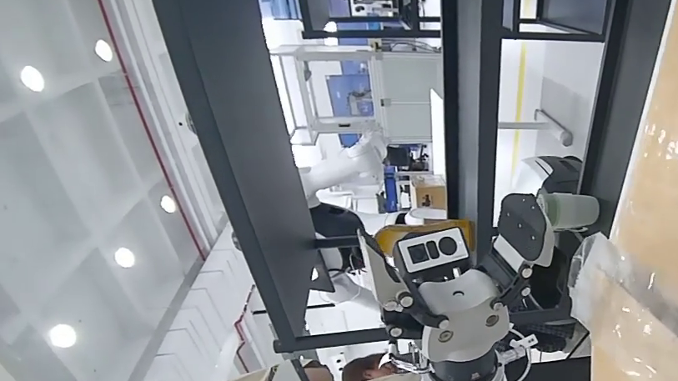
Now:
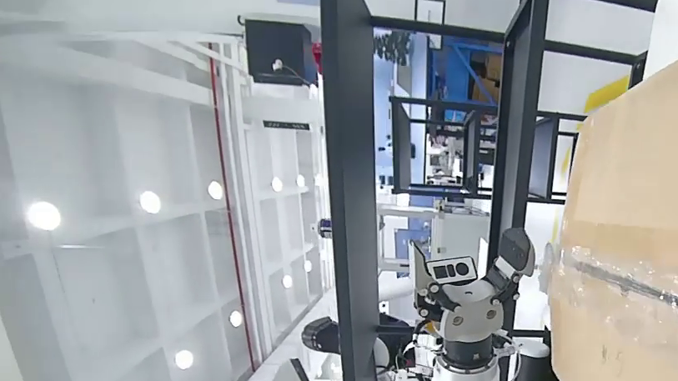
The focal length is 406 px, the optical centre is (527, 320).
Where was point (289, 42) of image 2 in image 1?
out of view
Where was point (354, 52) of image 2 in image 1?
out of view
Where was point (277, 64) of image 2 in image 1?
out of view
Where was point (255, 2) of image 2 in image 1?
out of view
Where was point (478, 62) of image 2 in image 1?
out of view
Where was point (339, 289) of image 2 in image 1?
[237, 222]
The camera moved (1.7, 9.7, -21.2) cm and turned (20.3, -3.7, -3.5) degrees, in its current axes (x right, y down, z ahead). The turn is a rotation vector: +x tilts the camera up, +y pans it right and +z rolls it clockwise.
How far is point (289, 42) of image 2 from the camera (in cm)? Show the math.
Match in image 1: out of view, so can't triangulate
Depth ≈ 327.2 cm
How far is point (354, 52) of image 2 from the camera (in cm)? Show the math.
Match in image 1: out of view, so can't triangulate
Depth ≈ 72.0 cm
